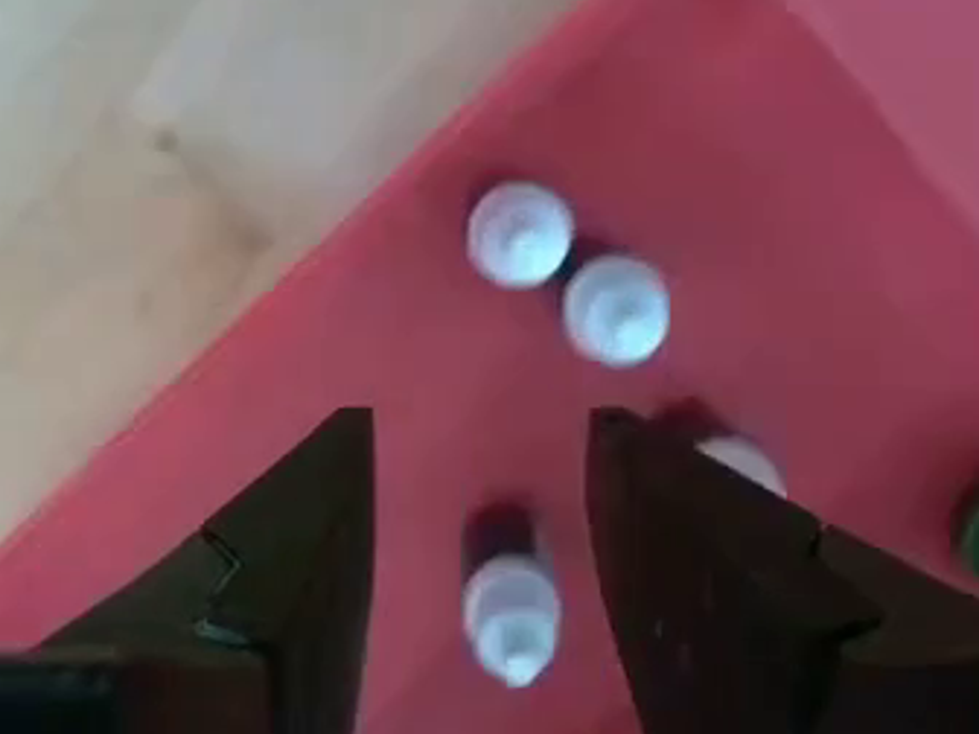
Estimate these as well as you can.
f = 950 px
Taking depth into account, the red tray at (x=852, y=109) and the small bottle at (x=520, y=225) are 0.08 metres apart.
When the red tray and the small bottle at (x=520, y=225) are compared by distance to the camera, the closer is the small bottle.
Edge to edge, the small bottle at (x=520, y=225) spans 0.02 metres.
